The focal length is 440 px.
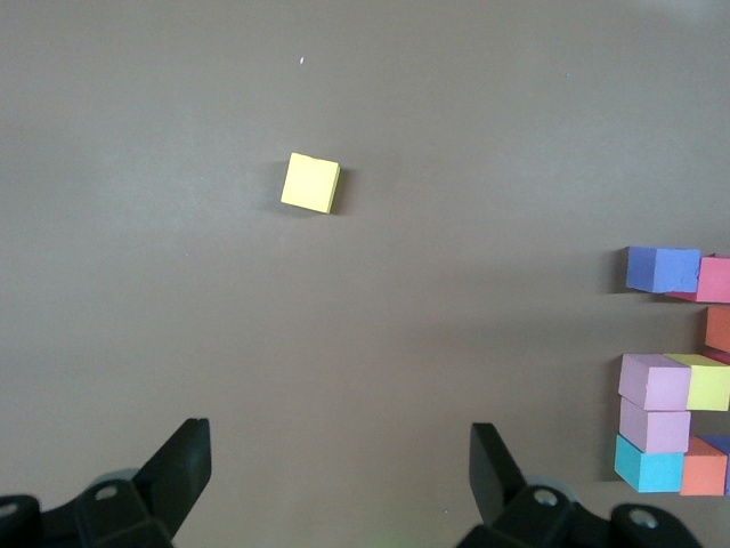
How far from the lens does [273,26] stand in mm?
579

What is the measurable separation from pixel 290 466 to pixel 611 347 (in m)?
0.508

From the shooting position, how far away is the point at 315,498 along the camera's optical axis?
0.664 m

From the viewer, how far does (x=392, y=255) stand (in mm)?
622

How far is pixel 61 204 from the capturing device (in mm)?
598

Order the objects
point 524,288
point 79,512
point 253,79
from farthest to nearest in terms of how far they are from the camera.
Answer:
point 524,288
point 253,79
point 79,512

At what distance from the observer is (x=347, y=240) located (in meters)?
0.617

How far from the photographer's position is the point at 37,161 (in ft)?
1.936

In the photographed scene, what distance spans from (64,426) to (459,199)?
65.6 centimetres

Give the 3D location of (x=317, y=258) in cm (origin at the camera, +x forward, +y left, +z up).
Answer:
(61.9, 7.1, 2.8)

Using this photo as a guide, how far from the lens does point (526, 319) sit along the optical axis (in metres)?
0.640

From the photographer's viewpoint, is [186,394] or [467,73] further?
[186,394]

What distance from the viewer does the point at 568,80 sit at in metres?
0.599

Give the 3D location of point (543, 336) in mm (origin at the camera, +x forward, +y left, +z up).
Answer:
(644, -255, -84)

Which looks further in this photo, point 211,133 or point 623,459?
point 623,459

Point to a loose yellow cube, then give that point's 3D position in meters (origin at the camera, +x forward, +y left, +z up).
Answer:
(311,184), at (0.549, 0.070, 0.117)

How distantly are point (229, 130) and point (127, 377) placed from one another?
37.9 centimetres

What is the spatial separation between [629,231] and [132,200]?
696 millimetres
